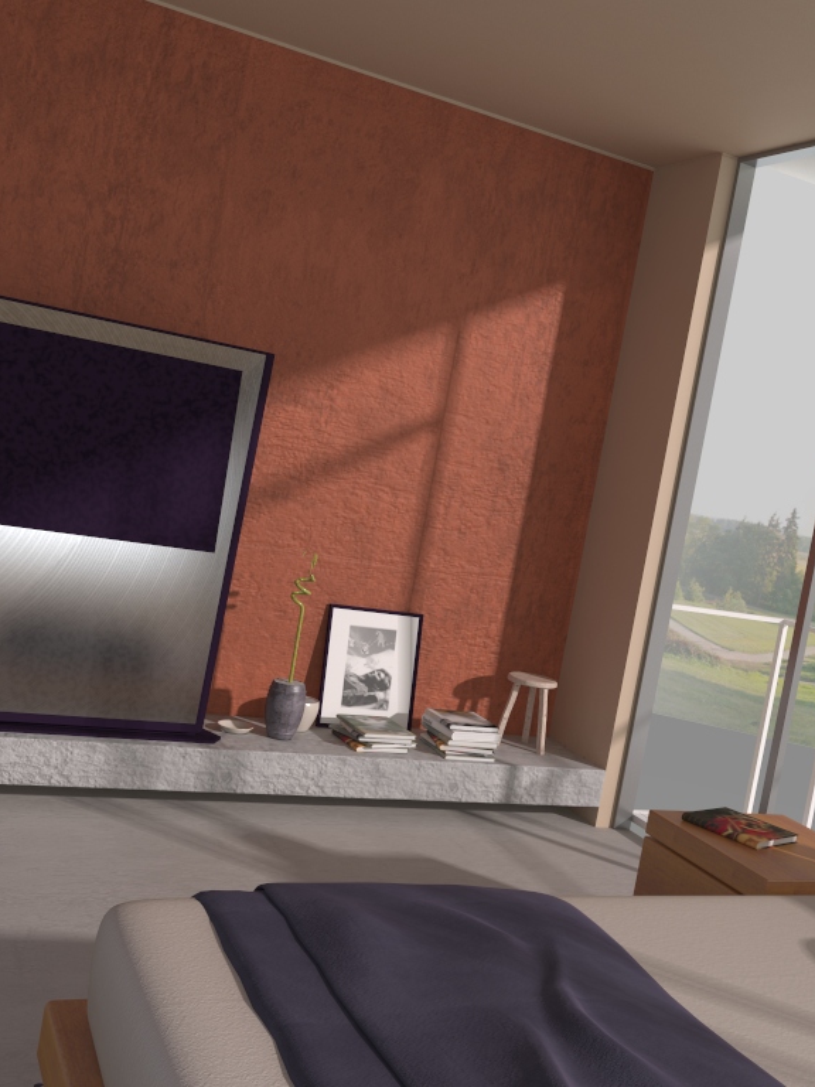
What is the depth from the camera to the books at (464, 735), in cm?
568.9
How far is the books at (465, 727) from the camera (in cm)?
568.7
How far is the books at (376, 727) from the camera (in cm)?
551.9
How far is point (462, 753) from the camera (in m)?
5.683
